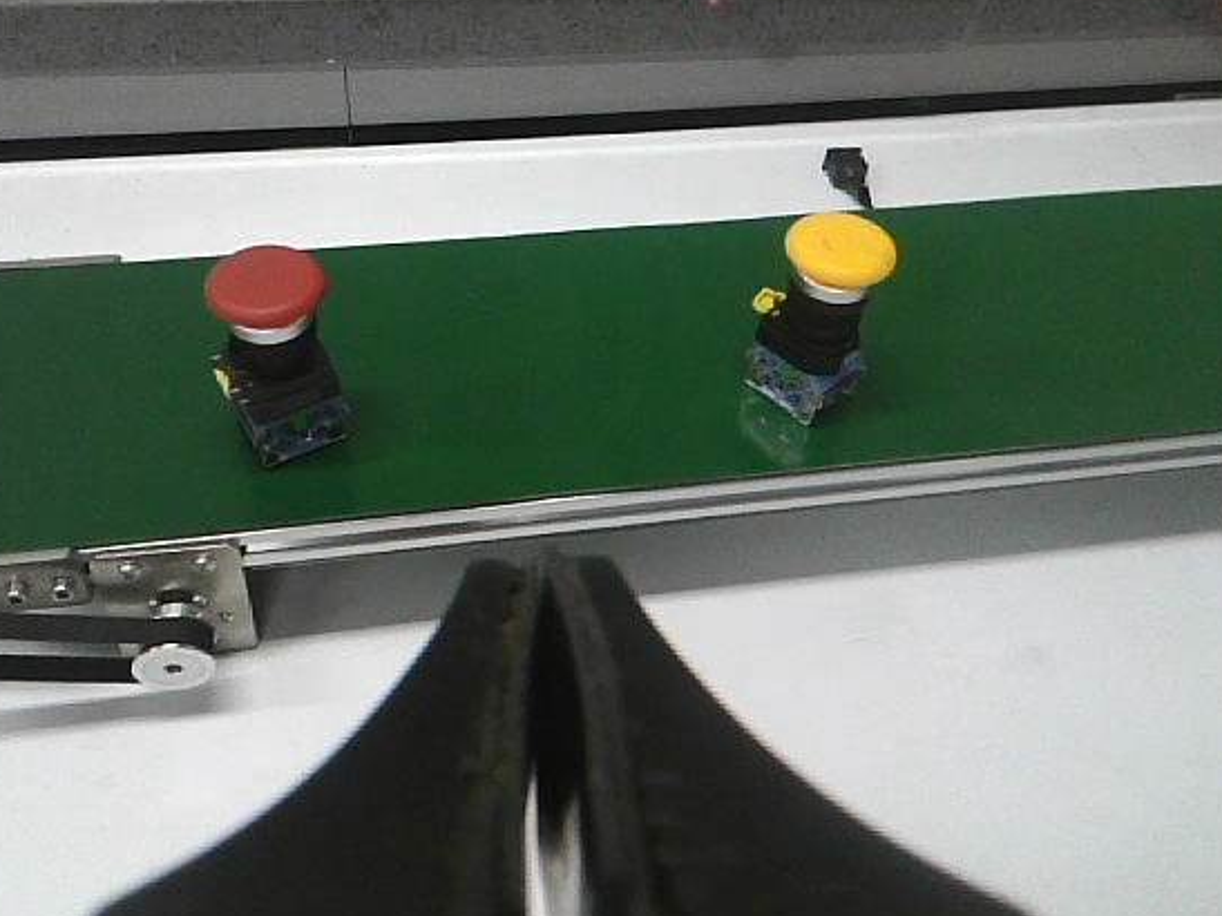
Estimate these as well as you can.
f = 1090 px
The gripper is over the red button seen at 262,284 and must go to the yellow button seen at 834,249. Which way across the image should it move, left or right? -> Right
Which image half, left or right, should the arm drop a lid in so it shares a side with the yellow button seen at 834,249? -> Right
